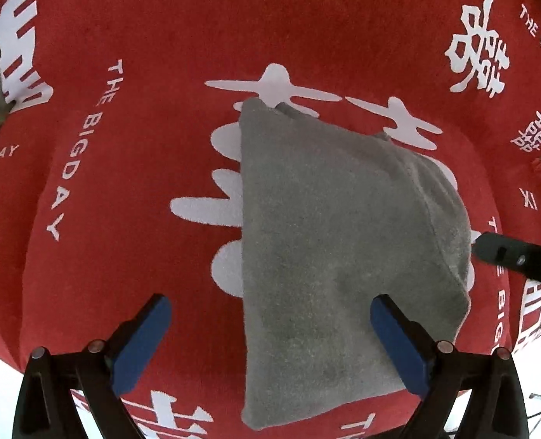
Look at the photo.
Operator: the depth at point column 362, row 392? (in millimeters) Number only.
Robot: 142
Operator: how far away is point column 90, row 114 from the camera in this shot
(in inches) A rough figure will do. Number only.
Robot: 10
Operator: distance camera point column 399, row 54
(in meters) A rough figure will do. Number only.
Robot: 0.25
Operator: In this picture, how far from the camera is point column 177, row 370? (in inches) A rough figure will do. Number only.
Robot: 7
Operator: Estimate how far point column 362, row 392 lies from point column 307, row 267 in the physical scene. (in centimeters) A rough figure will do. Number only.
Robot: 12
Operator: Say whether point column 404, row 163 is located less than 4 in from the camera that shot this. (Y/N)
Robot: N
